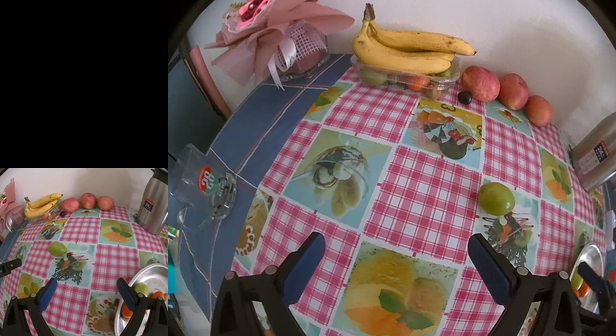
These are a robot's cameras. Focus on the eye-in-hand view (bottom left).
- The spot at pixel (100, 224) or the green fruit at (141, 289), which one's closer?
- The green fruit at (141, 289).
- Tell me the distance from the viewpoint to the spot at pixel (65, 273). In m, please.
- Approximately 0.192 meters.
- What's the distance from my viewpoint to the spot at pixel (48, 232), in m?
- Approximately 0.278 meters.
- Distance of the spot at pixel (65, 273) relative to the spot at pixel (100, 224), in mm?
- Approximately 189 millimeters.
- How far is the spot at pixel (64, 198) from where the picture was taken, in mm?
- Approximately 339 millimeters.
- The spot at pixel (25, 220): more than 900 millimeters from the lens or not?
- No.
